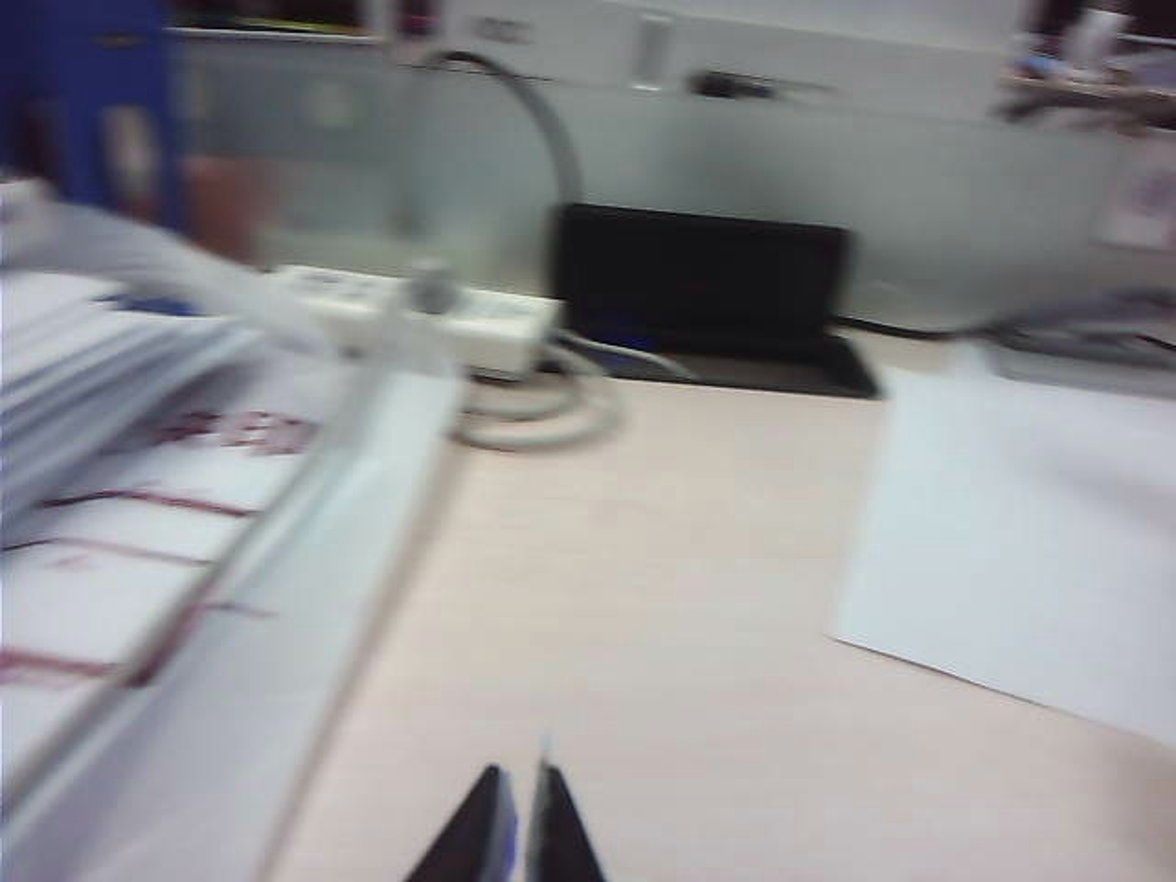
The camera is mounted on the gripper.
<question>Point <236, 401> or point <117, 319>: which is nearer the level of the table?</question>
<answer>Point <236, 401></answer>
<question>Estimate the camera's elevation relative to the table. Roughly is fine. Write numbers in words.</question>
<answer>Twenty-four centimetres</answer>
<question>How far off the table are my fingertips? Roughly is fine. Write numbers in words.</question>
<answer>Sixteen centimetres</answer>
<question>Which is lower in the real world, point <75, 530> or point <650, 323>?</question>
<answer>Point <650, 323></answer>
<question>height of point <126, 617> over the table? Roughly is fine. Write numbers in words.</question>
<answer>Three centimetres</answer>
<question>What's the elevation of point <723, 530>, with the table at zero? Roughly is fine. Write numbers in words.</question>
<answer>Zero centimetres</answer>
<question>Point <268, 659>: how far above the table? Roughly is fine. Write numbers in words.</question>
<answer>Two centimetres</answer>
